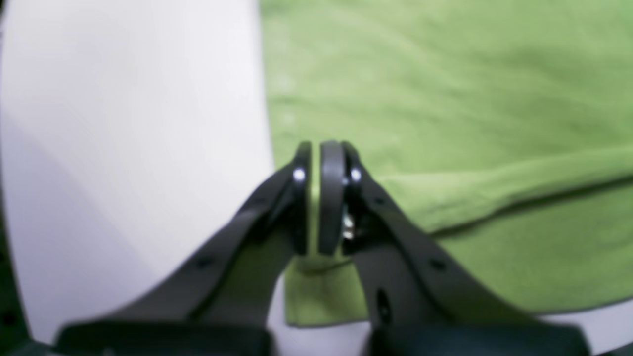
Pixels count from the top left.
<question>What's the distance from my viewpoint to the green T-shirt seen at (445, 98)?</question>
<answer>about 171 mm</answer>
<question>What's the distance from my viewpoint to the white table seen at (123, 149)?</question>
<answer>about 201 mm</answer>
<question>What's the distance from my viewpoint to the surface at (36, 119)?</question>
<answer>about 208 mm</answer>
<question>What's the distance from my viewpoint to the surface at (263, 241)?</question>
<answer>about 79 mm</answer>
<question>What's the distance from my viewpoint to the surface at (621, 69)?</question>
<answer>about 157 mm</answer>
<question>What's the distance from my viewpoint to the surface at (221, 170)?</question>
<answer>about 192 mm</answer>
